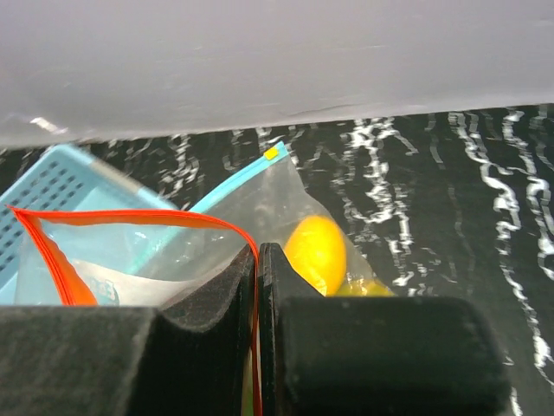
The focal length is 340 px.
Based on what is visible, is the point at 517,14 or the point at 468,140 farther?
the point at 468,140

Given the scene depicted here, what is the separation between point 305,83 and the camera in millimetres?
431

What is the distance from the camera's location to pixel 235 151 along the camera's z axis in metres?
0.473

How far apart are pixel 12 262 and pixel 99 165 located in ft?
0.538

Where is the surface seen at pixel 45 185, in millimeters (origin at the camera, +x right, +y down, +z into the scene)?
(-286, -31, 414)

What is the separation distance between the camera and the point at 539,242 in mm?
362

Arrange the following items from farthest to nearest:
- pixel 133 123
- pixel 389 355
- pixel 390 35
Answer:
1. pixel 133 123
2. pixel 390 35
3. pixel 389 355

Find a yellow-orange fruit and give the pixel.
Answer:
(316, 251)

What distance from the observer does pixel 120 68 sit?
419 millimetres

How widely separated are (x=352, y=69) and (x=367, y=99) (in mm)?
53

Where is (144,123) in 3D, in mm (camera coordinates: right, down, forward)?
(-194, -128, 497)

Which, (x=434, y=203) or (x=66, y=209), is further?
(x=66, y=209)

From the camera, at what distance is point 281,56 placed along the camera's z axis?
1.309 feet

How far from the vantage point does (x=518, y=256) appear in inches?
14.11

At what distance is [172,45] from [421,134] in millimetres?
327

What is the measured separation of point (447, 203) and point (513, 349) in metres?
0.162

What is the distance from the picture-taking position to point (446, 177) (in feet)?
1.351

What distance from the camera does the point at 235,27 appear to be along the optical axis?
36.8 cm
